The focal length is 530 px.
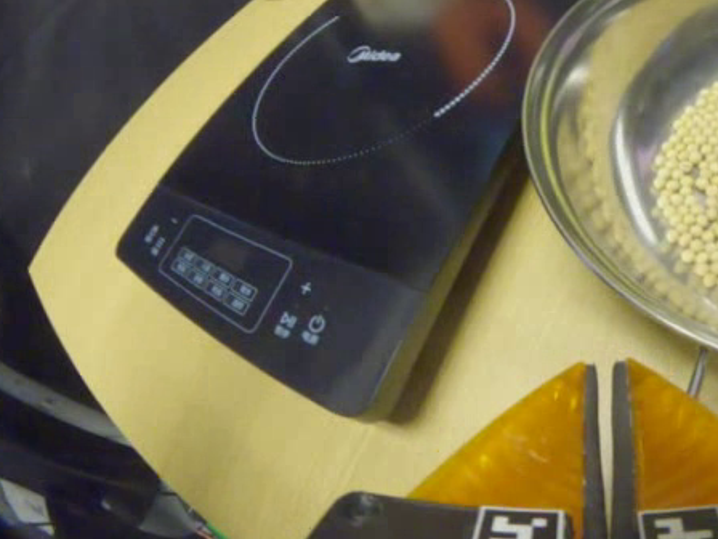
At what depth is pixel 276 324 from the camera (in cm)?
23.5

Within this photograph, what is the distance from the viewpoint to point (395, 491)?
22.7 cm

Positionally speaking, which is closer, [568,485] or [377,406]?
[568,485]

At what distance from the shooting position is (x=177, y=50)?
85.2cm

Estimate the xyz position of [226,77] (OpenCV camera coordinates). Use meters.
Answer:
(-0.164, -0.219, 0.531)

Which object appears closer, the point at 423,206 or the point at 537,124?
the point at 537,124

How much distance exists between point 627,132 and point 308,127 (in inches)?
7.34

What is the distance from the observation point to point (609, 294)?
21.6cm

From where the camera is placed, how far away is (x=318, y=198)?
0.265m

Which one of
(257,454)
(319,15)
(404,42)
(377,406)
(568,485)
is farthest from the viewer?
(319,15)

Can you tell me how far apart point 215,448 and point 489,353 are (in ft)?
0.607

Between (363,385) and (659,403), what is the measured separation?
0.115 metres

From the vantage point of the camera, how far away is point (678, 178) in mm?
208

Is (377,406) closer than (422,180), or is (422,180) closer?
(377,406)

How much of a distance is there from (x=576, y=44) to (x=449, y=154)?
0.299 ft

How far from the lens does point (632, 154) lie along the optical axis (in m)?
0.220

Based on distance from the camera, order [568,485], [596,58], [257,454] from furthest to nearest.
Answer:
1. [257,454]
2. [596,58]
3. [568,485]

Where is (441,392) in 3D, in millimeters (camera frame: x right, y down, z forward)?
(35, 66, 239)

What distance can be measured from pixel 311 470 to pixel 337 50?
11.97 inches

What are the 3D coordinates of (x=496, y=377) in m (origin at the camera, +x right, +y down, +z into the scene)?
(0.059, 0.057, 0.228)

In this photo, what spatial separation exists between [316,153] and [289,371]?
0.137 m

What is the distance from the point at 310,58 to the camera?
356mm

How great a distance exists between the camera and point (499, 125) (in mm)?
233
